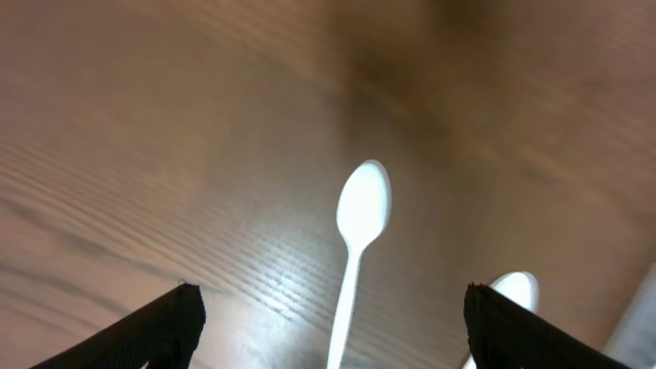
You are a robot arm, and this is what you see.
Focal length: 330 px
the white spoon at 365,199 distance along gripper axis: 152 millimeters
lateral move to align with the white spoon at 365,199: 27 millimeters to the right
L/R of the spoon handle at 346,295 w.r.t. gripper: right
depth of the spoon handle at 346,295: 261 millimeters
